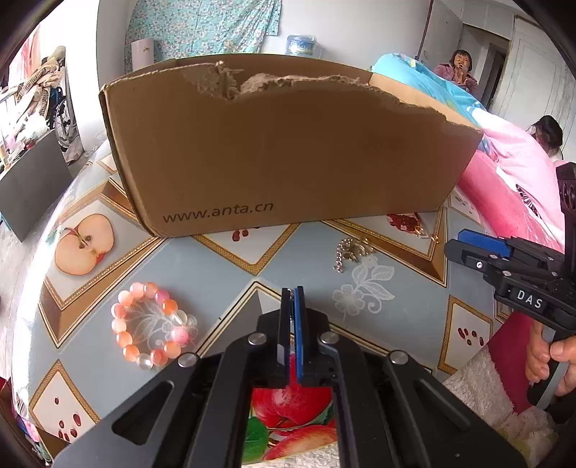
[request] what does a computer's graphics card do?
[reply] it handles drawing the images and video that show up on the screen.
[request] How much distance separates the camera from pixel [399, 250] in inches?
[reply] 6.7
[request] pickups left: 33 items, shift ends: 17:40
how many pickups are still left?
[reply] 33 items
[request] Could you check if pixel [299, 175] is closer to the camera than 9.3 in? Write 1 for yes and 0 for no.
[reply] 1
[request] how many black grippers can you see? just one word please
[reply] two
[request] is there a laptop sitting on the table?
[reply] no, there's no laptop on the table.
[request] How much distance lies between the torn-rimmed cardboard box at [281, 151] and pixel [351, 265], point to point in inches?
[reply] 3.6
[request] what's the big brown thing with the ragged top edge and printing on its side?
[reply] it's an open cardboard box.
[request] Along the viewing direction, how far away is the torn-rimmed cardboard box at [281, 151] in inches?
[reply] 4.6
